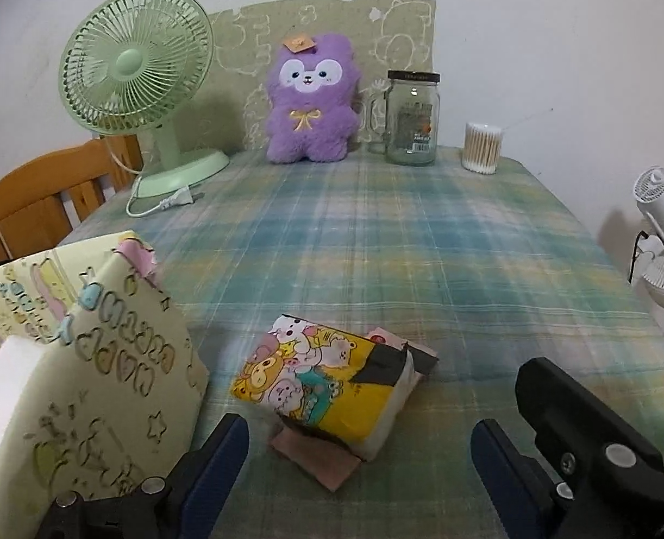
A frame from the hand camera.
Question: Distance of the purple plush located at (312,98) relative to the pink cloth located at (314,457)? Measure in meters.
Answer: Approx. 0.448 m

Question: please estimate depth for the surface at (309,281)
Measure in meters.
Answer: Approx. 0.245 m

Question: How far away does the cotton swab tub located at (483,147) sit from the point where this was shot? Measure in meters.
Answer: Approx. 0.427 m

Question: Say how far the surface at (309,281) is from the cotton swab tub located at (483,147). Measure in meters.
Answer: Approx. 0.350 m

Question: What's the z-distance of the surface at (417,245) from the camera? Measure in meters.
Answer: Approx. 0.279 m

